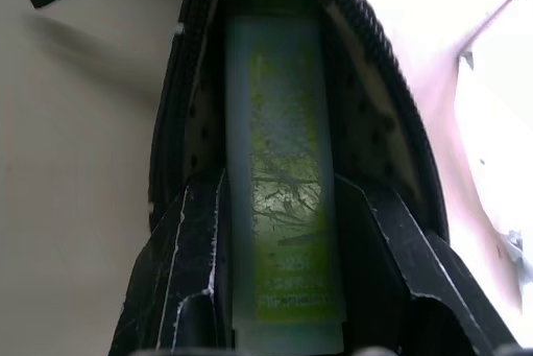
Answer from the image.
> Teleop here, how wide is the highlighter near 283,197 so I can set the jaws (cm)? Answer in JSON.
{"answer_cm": 2.1}
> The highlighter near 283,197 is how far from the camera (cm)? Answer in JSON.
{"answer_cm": 8.6}
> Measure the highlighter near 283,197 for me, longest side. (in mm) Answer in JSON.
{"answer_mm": 71}
